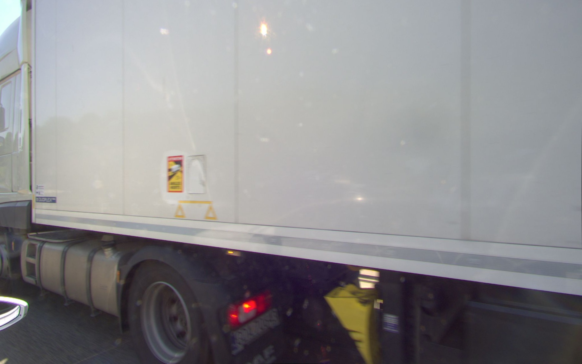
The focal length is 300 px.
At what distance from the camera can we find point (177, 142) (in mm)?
2082

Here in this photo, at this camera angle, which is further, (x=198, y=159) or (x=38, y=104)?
(x=38, y=104)

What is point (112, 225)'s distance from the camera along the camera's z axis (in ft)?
7.74

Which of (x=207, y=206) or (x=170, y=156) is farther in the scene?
(x=170, y=156)

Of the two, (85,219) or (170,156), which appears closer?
(170,156)

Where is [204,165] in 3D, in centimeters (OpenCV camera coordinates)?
(-56, -14, 193)

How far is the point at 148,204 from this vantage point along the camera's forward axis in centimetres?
221

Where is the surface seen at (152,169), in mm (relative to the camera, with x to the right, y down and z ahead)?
(-1032, -129, 2215)

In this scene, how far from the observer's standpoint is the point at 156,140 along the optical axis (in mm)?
2183

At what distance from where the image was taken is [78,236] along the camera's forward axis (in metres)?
3.45

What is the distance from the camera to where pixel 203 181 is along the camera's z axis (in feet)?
6.36

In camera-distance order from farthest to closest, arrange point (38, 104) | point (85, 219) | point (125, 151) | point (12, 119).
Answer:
point (12, 119) > point (38, 104) > point (85, 219) > point (125, 151)

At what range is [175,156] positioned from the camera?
2.08 m

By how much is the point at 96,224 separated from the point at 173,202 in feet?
3.07

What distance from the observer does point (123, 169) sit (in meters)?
2.38

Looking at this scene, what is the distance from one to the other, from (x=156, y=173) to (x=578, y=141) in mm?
2312

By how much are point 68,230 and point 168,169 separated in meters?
1.90

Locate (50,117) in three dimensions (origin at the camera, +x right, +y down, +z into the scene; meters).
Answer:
(-2.49, -0.70, 3.08)

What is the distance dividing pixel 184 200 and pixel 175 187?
138 millimetres

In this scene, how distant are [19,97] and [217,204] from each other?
3.79 meters

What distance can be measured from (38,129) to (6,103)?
4.21ft

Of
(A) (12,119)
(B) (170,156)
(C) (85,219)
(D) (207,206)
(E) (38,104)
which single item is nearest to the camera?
(D) (207,206)

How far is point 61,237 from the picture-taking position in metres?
3.36
